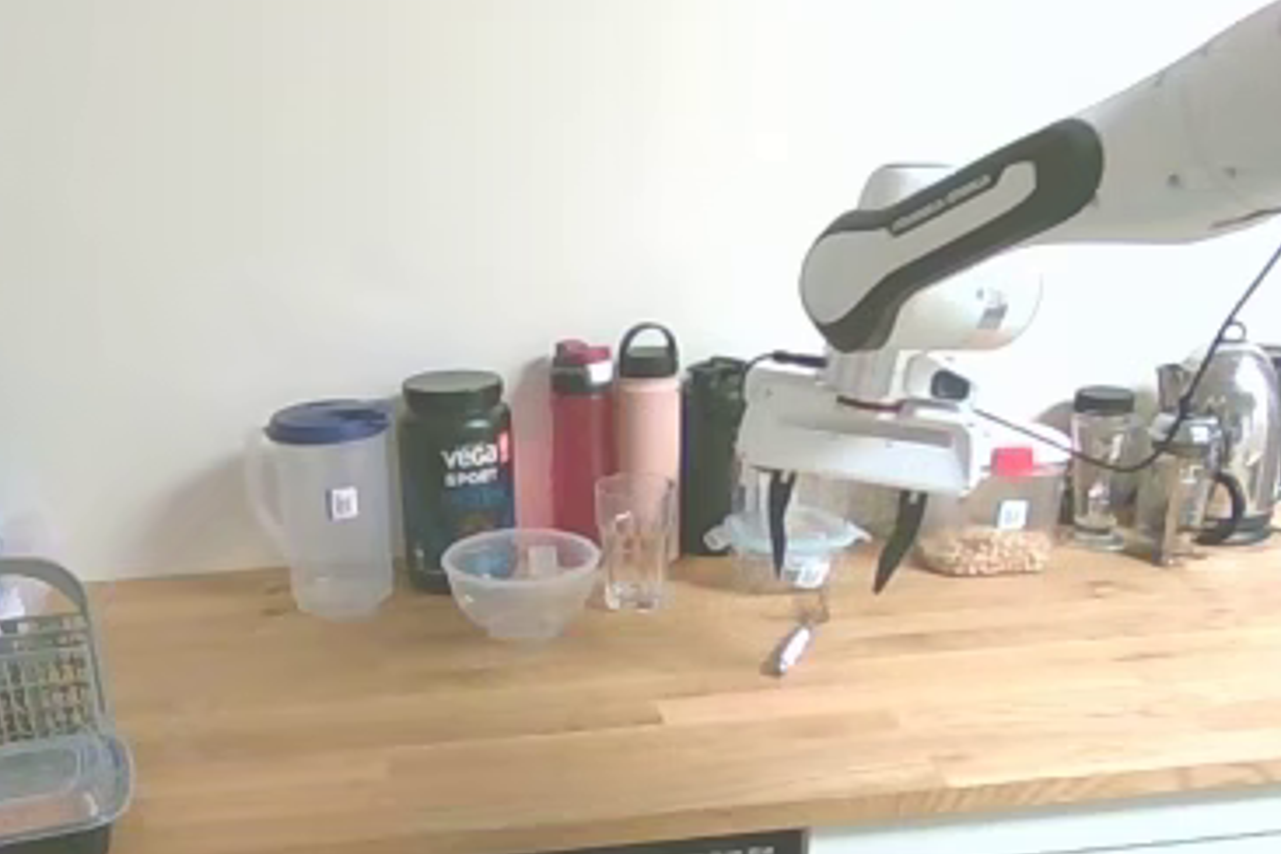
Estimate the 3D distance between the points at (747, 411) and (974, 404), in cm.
17.8
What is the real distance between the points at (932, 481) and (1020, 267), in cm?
20.7
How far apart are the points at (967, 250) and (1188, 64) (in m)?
0.154
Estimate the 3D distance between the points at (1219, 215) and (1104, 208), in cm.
6.1
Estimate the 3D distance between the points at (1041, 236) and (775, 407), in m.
0.315
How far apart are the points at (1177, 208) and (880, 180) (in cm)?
29.7
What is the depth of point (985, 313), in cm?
99.7
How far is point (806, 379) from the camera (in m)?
1.155
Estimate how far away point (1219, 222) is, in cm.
80.9
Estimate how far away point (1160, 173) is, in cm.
80.0
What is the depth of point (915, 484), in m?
1.156
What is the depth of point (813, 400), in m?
1.146
